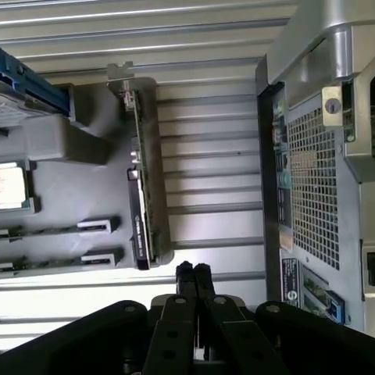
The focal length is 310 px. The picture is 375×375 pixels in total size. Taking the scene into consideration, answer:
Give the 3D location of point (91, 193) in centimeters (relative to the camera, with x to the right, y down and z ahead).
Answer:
(-10.5, 0.7, 33.2)

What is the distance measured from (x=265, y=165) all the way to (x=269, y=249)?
9.0 centimetres

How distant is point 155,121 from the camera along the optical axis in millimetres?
340

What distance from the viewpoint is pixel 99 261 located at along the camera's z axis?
318mm

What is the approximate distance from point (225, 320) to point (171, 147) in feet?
0.87

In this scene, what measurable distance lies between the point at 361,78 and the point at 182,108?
18.7 centimetres

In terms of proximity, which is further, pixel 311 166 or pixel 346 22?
pixel 311 166

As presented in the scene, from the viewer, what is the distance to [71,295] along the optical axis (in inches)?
13.60

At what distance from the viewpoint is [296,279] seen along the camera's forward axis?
13.16 inches

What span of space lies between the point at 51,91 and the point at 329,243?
0.25 metres

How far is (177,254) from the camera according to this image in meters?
0.35

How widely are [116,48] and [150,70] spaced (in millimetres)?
46

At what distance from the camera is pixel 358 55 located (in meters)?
0.18

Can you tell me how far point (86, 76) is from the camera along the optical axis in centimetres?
33.9

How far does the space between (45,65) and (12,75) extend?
164 mm

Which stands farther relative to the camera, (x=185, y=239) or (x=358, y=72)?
(x=185, y=239)

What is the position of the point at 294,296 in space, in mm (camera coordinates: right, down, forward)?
(114, 118, 334)

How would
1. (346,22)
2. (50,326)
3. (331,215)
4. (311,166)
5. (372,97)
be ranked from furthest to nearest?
1. (50,326)
2. (372,97)
3. (311,166)
4. (331,215)
5. (346,22)

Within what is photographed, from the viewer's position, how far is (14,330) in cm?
34.6

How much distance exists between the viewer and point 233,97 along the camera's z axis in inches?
13.35

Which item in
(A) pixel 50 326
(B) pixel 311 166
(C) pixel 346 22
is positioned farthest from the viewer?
(A) pixel 50 326

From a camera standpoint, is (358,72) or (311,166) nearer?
(358,72)

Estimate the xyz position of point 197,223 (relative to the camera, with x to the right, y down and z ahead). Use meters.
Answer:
(0.011, 0.041, 0.346)
